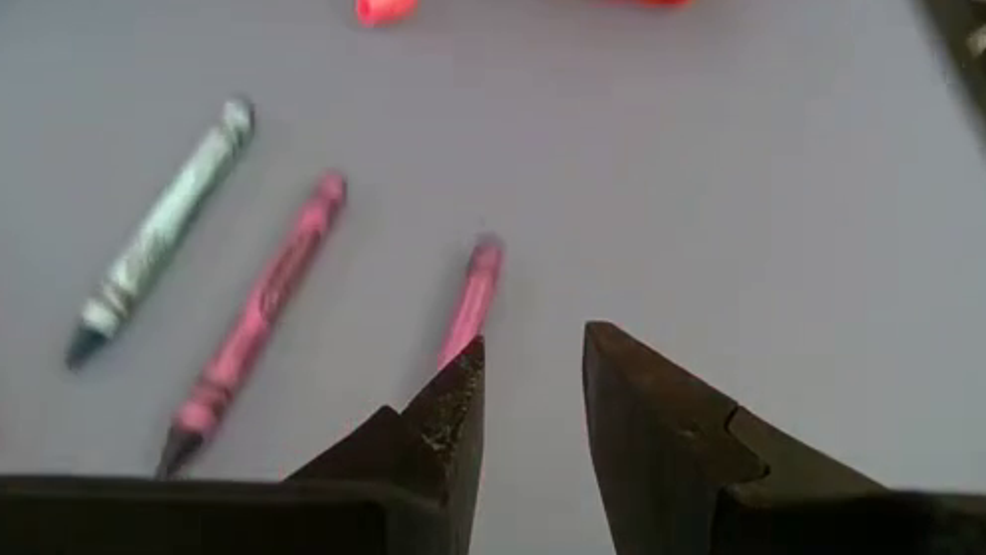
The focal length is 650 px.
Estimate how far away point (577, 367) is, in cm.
17.4
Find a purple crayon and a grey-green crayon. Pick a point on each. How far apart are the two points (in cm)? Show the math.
Purple crayon: pixel (199, 416), depth: about 14.5 cm
Grey-green crayon: pixel (124, 287), depth: about 16.3 cm
Offset in the image plane: about 3.9 cm
Depth offset = 16.3 - 14.5 = 1.8 cm
Total distance = sqrt(offset in the image plane^2 + depth offset^2) = sqrt(3.9^2 + 1.8^2) = 4.3 cm
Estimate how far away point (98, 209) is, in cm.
17.9
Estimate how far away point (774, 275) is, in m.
0.201
